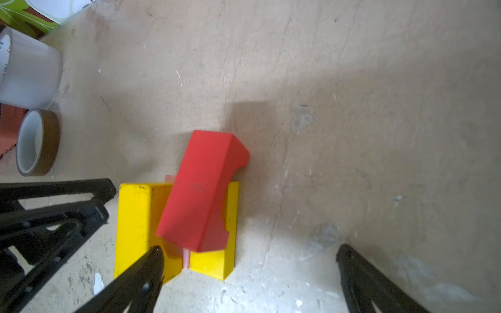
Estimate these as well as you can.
[INFO] the red arched block near (200, 190) left or right of hand: Left.
[INFO] fingertip plane to the red arched block near (200, 190): 16 millimeters.
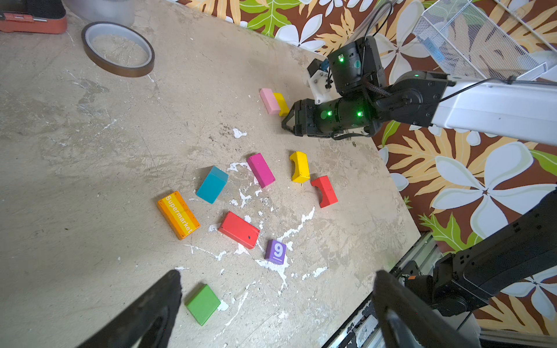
[INFO] the red arch near (324, 191) left or right of hand: Right.
[INFO] fingertip plane to the red arch near (324, 191): 299 millimeters.
